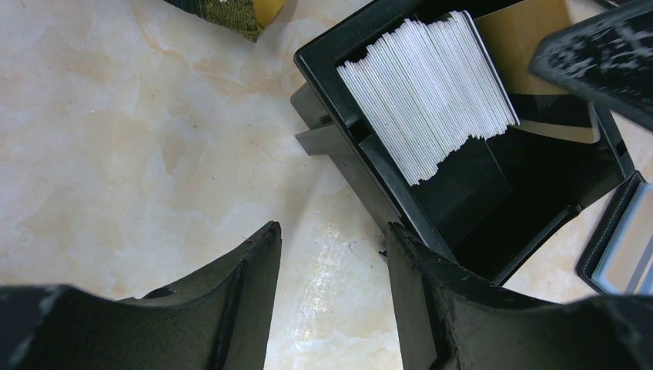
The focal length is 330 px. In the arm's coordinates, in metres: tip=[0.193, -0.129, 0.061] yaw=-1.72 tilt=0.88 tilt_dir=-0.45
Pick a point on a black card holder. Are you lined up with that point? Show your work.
Black card holder: at (615, 212)
Spot straight below the gripper: (303, 214)
Offset right in the picture ≈ 0.267 m
Offset up in the picture ≈ -0.008 m
Picture right, in the arm's axes = (cos(yaw), sin(yaw)) = (cos(-1.72), sin(-1.72)) = (-0.149, -0.989)
Picture up, in the arm's axes = (-sin(yaw), cos(yaw)) = (0.989, -0.149)
Move = offset right × picture right + offset up × picture up = 0.267 × (-0.149, -0.989) + (-0.008) × (0.989, -0.149) = (-0.048, -0.263) m
Target = tip + move = (0.193, -0.129) + (-0.048, -0.263) = (0.145, -0.392) m
Distance to move = √((-0.048)² + (-0.263)²) = 0.267 m
Lined up (within 0.02 m)? 0.267 ≥ 0.02, so no
